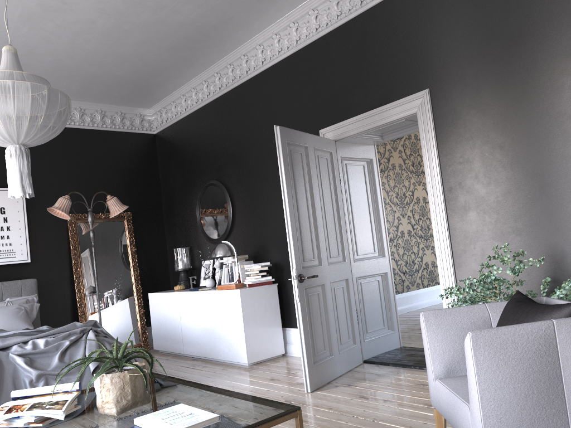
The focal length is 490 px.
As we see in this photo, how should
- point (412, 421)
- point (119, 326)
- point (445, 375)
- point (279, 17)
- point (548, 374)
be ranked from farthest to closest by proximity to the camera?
point (119, 326)
point (279, 17)
point (412, 421)
point (445, 375)
point (548, 374)

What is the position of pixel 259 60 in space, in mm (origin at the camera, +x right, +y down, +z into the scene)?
(-320, -2020, 6108)

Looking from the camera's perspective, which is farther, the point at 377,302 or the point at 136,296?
the point at 136,296

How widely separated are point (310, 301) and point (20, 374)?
8.52ft

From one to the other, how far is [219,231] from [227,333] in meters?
1.67

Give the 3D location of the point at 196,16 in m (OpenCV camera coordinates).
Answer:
(-0.97, -2.26, 5.41)

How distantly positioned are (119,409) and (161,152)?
6512mm

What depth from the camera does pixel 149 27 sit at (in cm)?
552

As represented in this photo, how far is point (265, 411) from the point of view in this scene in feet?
6.83

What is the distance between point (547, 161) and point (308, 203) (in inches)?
79.7

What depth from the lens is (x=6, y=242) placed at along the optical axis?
6732 millimetres

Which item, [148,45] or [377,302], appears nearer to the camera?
[377,302]

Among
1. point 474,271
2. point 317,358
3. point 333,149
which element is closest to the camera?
point 474,271

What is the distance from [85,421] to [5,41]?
15.9 ft

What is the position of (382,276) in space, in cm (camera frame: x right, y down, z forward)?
(110, 60, 563)

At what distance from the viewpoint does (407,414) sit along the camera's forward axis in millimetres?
3474

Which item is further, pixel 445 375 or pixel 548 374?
pixel 445 375

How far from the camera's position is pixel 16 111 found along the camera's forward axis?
3.38 m

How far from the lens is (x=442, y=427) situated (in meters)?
2.74

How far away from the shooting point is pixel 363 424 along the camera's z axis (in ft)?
11.1

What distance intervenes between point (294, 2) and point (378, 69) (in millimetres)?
1320

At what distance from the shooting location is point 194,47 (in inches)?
242

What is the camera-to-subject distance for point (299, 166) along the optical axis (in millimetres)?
4662
